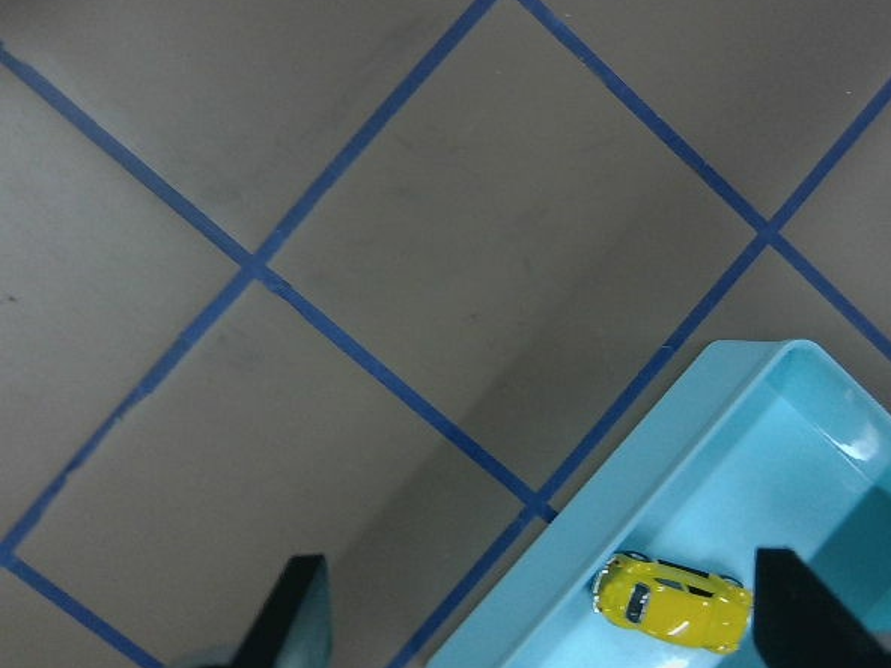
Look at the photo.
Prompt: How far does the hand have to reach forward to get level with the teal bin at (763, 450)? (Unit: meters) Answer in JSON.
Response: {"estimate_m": 0.308}

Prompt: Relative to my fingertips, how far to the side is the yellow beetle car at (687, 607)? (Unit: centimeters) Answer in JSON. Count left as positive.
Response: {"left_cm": -11.3}

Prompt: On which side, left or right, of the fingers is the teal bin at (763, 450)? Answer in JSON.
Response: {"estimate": "right"}

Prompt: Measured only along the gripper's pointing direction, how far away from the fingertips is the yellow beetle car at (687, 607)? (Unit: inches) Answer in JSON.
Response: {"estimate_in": 10.3}

